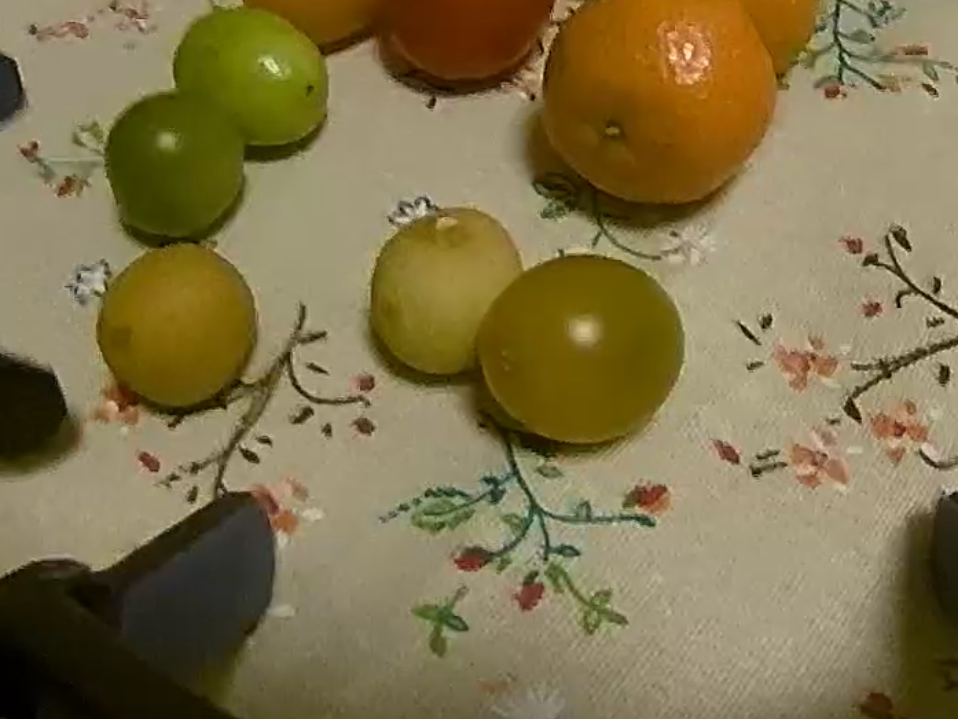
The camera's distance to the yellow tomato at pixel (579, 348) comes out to 0.15 m.
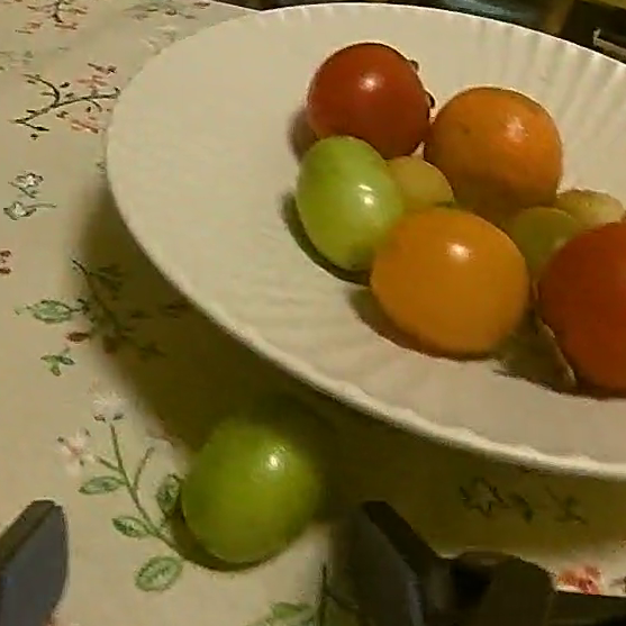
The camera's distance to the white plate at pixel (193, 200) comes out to 0.20 m.
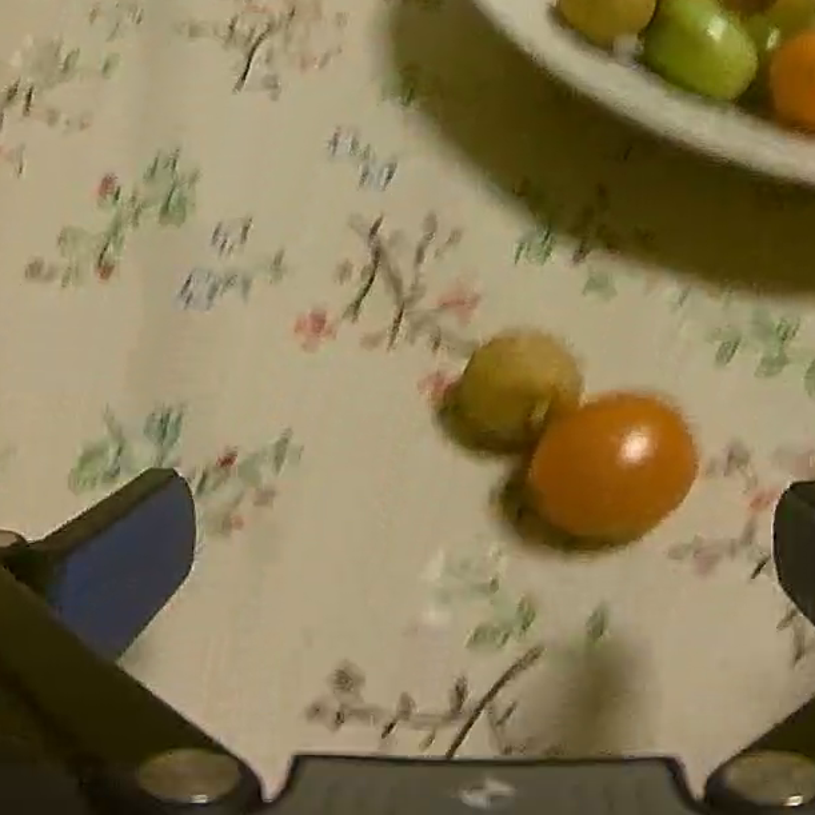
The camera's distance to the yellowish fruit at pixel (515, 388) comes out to 0.21 m.
